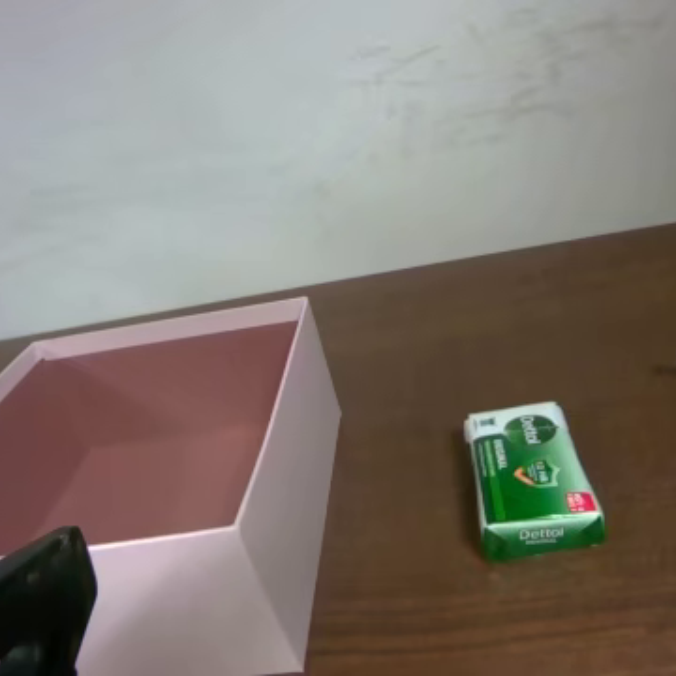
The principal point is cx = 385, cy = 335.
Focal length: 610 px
Tell me the x, y, z offset in mm from the gripper's fingertips to the green Dettol soap bar, along camera axes x forward, y left, z up.
193, -72, -46
